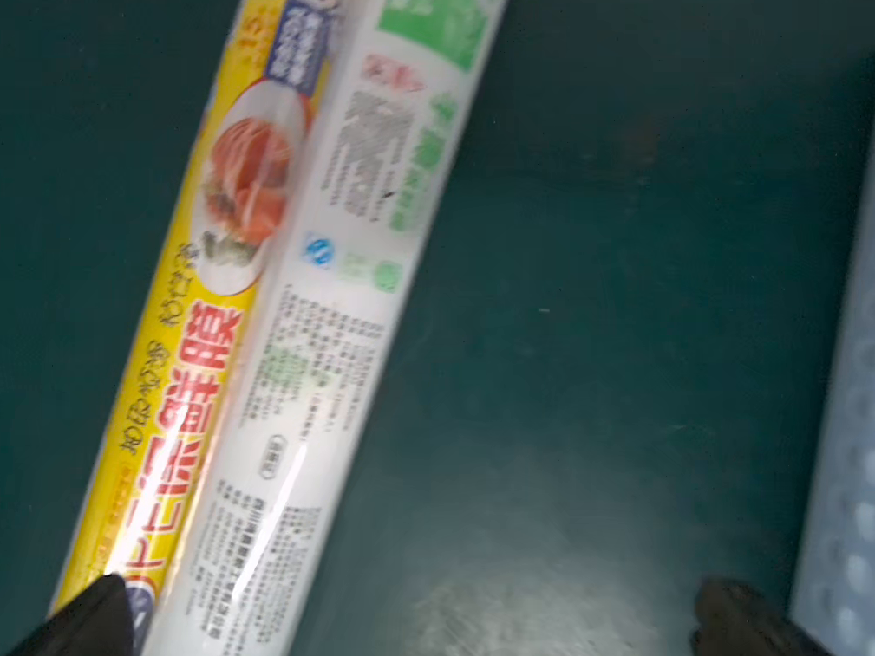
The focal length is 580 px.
> If someone blew on the yellow roll near 220,233 from the side facing the middle of the photo, which way would it drift in the image, right or left?
Left.
> Were the yellow roll near 220,233 dragged directly away from the gripper, would it drift right or left in this view?
Left.
